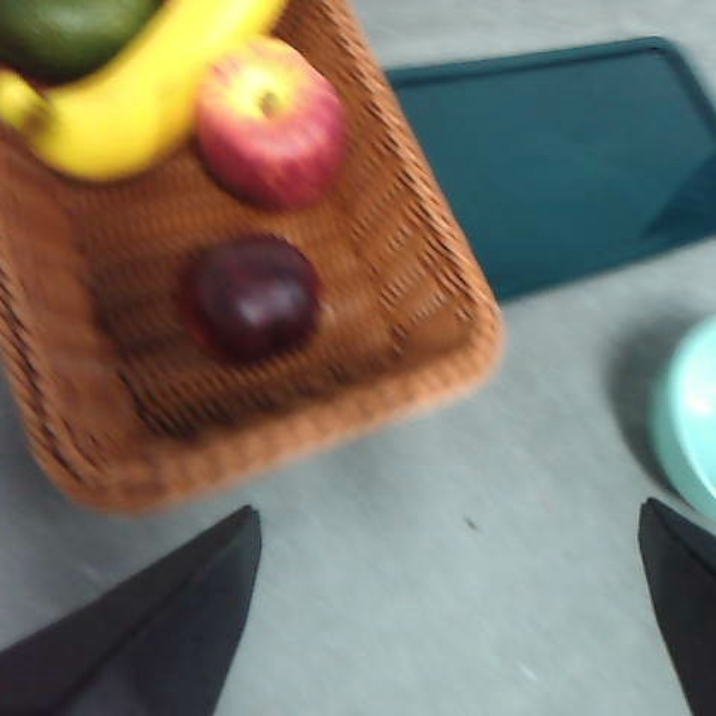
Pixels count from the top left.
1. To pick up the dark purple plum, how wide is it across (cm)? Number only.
5.3
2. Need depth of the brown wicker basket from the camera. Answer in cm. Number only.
33.8
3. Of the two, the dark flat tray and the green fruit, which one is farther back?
dark flat tray
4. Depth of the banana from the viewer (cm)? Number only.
31.0
